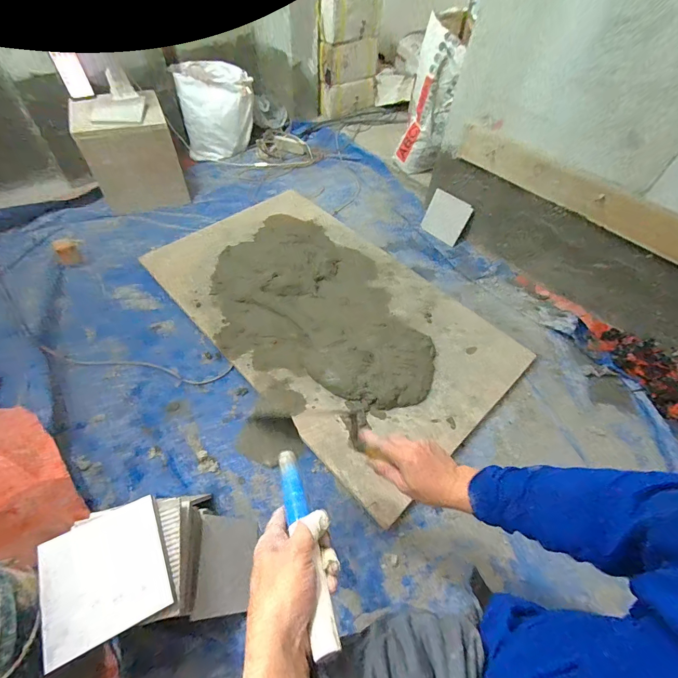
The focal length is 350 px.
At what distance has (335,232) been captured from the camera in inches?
52.64

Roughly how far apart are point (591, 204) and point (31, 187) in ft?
6.810

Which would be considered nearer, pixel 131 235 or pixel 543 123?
pixel 543 123

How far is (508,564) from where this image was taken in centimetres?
71.9

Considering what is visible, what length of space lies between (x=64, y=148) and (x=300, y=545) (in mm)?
1777

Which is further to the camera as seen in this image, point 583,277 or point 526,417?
point 583,277

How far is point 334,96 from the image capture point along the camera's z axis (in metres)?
1.808

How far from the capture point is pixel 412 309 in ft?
3.556

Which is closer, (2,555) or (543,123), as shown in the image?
(2,555)

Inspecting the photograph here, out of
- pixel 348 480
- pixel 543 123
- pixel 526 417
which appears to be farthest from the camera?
pixel 543 123

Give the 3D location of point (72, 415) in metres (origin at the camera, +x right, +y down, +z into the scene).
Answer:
(-0.649, 0.187, 0.844)

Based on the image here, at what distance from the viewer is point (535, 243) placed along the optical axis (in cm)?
116.1

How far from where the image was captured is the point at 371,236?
1.368 m

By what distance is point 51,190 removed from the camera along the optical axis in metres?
1.480

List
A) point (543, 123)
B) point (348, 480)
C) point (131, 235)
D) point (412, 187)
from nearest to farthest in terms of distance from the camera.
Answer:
1. point (348, 480)
2. point (543, 123)
3. point (131, 235)
4. point (412, 187)

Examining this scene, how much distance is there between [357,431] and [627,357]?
3.251 ft

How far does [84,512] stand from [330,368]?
23.30 inches

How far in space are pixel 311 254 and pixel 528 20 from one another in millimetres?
834

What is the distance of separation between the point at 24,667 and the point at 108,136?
4.427 ft

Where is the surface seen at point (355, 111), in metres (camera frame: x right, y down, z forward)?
(0.089, -1.254, 1.920)

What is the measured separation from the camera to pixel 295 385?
90.8cm

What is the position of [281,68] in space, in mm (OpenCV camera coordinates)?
(-265, -1257, 1616)

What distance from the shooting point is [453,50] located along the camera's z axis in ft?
3.947
